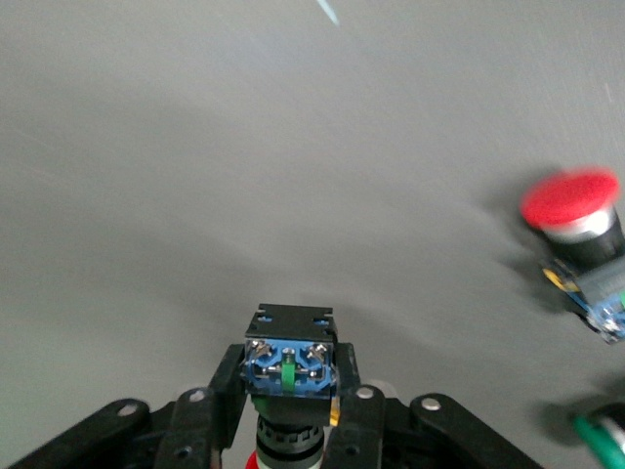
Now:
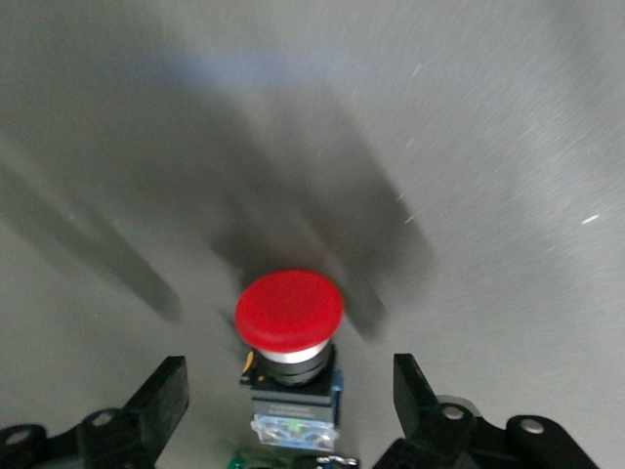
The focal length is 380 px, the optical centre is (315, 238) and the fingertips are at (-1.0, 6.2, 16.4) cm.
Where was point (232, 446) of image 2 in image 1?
[561, 407]
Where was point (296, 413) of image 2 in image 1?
[623, 282]
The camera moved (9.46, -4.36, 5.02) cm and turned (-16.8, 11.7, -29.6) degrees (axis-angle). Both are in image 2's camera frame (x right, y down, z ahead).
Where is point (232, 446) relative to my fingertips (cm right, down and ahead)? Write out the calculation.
In image 1: (561, 407)
Lens distortion: small
Corrected for the turn = (561, 407) rotated by (16.8, -11.7, 29.6) degrees = (379, 344)
Parallax in x = 379 − 232 = 147 px
Pixels from centre = 379 − 315 = 64 px
Depth = (focal length × move right − pixels from centre × move ahead) / parallax = (380 × 9.46 − 64 × 5.02) / 147 = (3594.8 − 321.28) / 147 = 3273.52 / 147 = 22.3 cm
Right of the camera = (x − centre x) × depth / focal length = (232 − 315) × 22.3 / 380 = -4.9 cm
Down from the camera = (y − centre y) × depth / focal length = (446 − 238) × 22.3 / 380 = 12.2 cm
From the fingertips = (right, down, depth) − fingertips = (-4.9, 12.2, 22.3) − (-1.0, 6.2, 16.4) = (-3.9, 6.0, 5.9) cm
Is that point where the fingertips would close? no
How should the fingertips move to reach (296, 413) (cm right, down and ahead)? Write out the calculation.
In image 1: (623, 282)
Lens distortion: small
Corrected for the turn = (623, 282) rotated by (16.8, -11.7, 29.6) degrees = (480, 283)
Parallax in x = 480 − 296 = 184 px
Pixels from centre = 480 − 315 = 165 px
Depth = (focal length × move right − pixels from centre × move ahead) / parallax = (380 × 9.46 − 165 × 5.02) / 184 = (3594.8 − 828.3) / 184 = 2766.5 / 184 = 15.0 cm
Right of the camera = (x − centre x) × depth / focal length = (296 − 315) × 15.0 / 380 = -0.8 cm
Down from the camera = (y − centre y) × depth / focal length = (413 − 238) × 15.0 / 380 = 6.9 cm
From the fingertips = (right, down, depth) − fingertips = (-0.8, 6.9, 15.0) − (-1.0, 6.2, 16.4) = (0.2, 0.7, -1.4) cm
Is that point where the fingertips would close? yes
